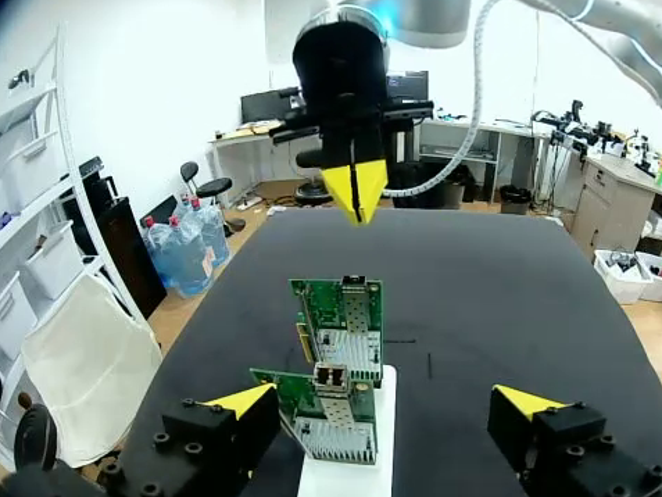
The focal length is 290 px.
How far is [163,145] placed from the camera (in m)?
1.994

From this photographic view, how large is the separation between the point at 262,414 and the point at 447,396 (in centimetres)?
23.6

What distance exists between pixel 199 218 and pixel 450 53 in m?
2.488

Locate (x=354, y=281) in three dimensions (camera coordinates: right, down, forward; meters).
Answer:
(0.015, 0.021, 0.191)

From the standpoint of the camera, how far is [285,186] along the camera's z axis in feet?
10.413

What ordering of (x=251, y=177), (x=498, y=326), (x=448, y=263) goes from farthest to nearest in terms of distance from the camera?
1. (x=251, y=177)
2. (x=448, y=263)
3. (x=498, y=326)

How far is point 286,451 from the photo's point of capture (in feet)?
0.745

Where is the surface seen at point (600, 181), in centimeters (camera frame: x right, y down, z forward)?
(164.5, -50.4, 122.2)

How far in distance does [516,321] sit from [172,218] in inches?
71.15

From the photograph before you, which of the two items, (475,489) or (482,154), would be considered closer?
(475,489)

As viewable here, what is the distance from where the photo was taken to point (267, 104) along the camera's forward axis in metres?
2.840

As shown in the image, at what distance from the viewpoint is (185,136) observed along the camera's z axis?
87.28 inches

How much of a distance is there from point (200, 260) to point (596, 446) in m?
1.899

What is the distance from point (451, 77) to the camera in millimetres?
2213

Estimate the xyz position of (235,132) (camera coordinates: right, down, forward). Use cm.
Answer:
(-98.5, -115.9, 265.9)

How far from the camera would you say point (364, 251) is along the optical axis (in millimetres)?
503

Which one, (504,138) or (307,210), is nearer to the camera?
(307,210)

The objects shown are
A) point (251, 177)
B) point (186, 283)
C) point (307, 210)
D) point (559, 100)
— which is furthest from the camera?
point (251, 177)

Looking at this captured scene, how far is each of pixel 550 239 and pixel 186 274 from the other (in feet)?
6.006

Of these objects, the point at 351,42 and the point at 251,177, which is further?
the point at 251,177

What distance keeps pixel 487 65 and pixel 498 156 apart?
925mm

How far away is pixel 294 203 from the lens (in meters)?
2.742

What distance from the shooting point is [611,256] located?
4.019 ft
